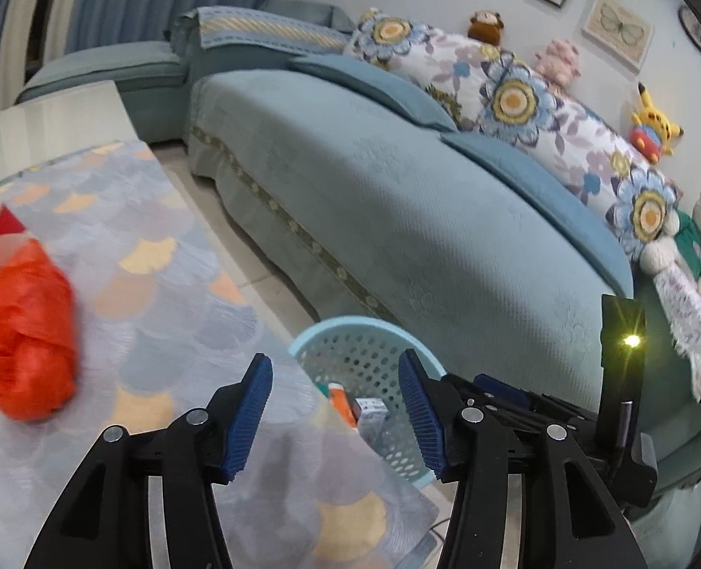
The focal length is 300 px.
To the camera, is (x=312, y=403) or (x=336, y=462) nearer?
(x=336, y=462)

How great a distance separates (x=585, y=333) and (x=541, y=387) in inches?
4.70

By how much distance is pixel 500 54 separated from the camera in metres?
0.705

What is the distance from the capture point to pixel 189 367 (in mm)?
175

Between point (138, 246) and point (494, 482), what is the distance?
0.291 metres

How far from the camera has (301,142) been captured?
54.5cm

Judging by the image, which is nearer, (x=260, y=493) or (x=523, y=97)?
(x=260, y=493)

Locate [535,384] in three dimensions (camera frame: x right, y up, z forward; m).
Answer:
(0.292, -0.156, 0.385)

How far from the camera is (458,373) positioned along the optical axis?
49.2 centimetres

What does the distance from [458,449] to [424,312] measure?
442mm

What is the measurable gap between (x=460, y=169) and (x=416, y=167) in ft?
0.441

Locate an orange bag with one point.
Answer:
(16, 337)

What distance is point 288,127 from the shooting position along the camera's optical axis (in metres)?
0.559

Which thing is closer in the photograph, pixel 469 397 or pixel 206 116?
pixel 469 397

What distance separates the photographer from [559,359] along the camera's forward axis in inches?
14.05

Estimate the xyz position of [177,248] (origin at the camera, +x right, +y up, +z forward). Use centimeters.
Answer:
(-15.5, 3.2, 23.5)

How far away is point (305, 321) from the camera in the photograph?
2.402ft

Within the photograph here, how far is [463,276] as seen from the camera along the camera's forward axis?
427 mm
